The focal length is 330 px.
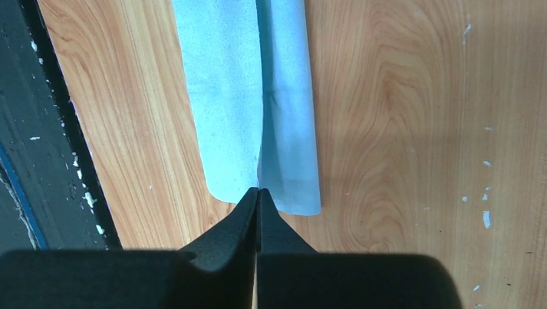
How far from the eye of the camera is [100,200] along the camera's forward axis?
8.44 inches

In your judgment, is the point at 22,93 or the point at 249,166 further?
the point at 22,93

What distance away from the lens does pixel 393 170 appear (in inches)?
5.79

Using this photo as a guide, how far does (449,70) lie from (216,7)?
9.8cm

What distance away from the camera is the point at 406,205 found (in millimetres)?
151

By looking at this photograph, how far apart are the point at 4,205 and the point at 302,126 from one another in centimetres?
23.4

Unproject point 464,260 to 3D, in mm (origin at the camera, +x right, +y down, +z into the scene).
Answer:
(89, 49, 153)

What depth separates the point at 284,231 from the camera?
95 mm

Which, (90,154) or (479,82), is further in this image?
(90,154)

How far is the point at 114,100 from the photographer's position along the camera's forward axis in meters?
0.178

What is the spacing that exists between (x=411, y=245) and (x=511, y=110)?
7.3 cm

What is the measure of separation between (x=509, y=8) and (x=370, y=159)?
7.4cm

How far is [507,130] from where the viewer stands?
0.418ft

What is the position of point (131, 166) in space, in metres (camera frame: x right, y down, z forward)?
(-0.083, 0.007, 0.192)

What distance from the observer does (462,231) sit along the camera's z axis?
148mm

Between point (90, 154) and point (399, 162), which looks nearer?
point (399, 162)

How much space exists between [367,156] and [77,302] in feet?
0.435

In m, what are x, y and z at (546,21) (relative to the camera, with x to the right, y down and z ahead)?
(0.093, -0.045, 0.111)

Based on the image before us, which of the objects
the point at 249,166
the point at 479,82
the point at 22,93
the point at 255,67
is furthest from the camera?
the point at 22,93

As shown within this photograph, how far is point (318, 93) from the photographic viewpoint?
0.472 ft

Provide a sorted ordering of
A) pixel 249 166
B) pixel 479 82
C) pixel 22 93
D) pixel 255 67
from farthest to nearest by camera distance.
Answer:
pixel 22 93
pixel 249 166
pixel 255 67
pixel 479 82

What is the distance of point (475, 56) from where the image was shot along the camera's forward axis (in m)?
0.121

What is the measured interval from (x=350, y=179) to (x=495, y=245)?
69 mm
